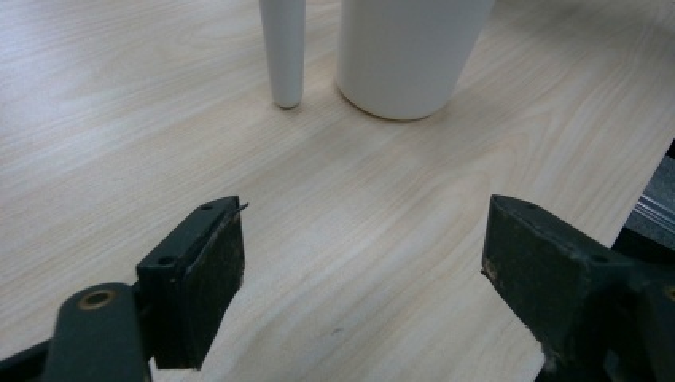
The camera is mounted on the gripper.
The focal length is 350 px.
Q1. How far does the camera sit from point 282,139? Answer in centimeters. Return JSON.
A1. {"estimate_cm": 17.7}

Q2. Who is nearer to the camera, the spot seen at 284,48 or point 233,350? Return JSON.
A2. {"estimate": "point 233,350"}

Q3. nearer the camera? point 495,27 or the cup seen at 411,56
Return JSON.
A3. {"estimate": "cup seen at 411,56"}

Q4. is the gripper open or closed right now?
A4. the gripper is open.

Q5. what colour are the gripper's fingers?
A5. the fingers are black.

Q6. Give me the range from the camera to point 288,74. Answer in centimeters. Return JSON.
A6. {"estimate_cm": 17.1}

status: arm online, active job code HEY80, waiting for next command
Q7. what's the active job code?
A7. HEY80

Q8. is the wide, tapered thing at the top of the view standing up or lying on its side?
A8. standing upright

